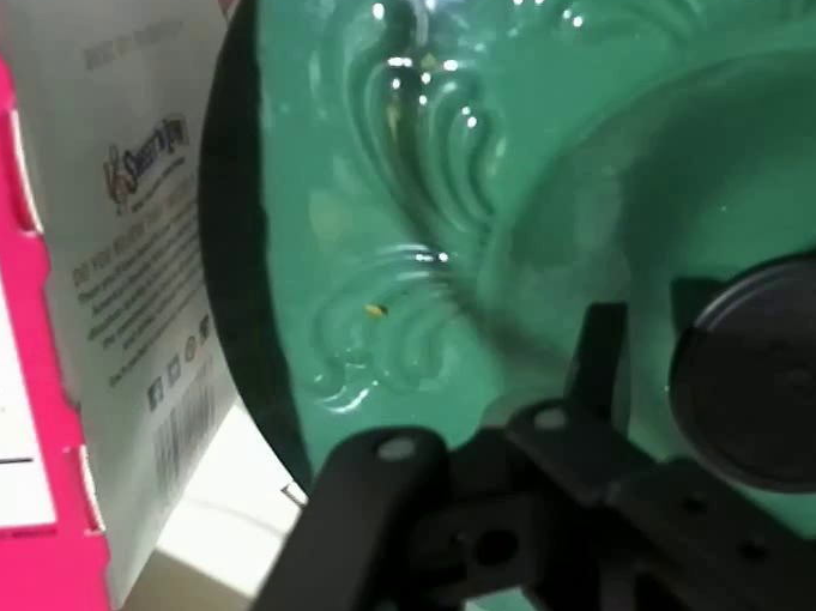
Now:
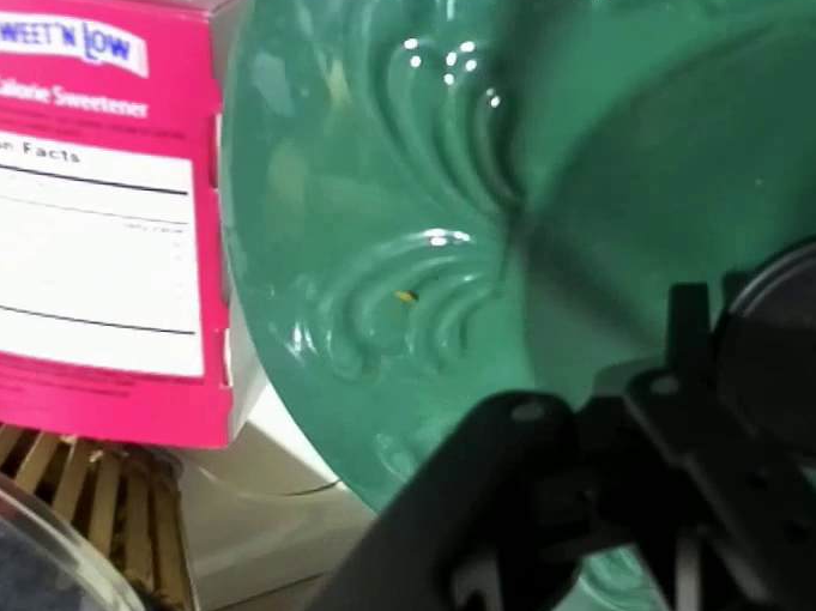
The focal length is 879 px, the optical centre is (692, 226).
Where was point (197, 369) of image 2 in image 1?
[44, 513]
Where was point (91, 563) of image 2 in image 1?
out of view
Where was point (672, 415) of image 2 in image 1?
on the gripper
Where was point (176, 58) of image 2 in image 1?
out of view
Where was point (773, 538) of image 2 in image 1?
on the gripper
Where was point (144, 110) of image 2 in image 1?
out of view
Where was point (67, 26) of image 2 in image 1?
out of view
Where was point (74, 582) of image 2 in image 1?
out of view
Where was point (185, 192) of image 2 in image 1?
out of view
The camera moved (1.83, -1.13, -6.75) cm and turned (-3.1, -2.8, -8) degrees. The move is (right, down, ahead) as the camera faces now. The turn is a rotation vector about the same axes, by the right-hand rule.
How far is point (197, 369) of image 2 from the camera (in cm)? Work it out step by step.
Same point in image 1: (44, 513)
Lens distortion: small
Without the rotation = (44, 513) rotated by (3.1, 2.8, 8) degrees = (87, 368)
Shift in x = 87 - 197 = -110 px
Pixels from centre = 87 - 692 = -605 px
Depth = (focal length × move right - pixels from centre × move ahead) / shift = (879 × 1.83 - (-605) × (-6.75)) / (-110) = (1608.57 - 4083.75) / (-110) = -2475.18 / (-110) = 22.5 cm
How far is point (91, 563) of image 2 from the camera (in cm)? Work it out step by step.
Same point in image 1: out of view, so can't triangulate
Depth by eye ≈ 34.5 cm
